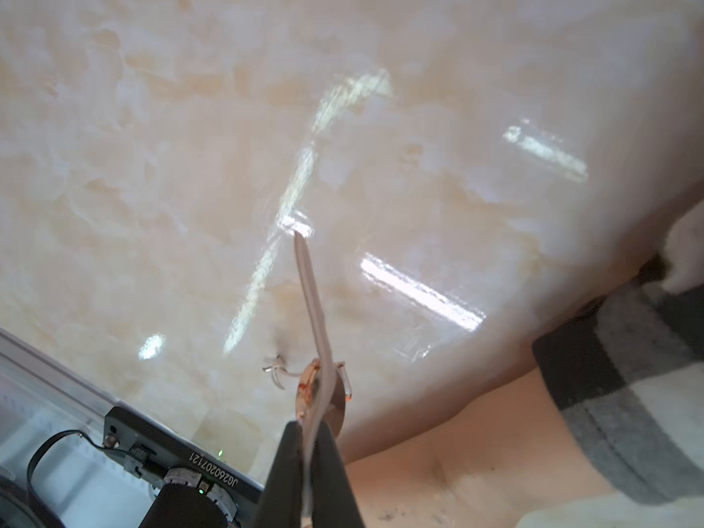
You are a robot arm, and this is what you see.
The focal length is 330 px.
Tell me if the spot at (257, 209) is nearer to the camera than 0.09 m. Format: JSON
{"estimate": false}
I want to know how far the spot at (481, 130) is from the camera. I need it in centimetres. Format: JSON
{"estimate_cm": 12.0}
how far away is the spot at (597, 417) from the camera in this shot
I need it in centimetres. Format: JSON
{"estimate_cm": 11.4}
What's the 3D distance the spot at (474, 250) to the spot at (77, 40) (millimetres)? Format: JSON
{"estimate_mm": 191}
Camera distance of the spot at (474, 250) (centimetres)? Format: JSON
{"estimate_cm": 14.0}
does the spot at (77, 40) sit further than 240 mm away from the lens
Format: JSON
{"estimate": false}
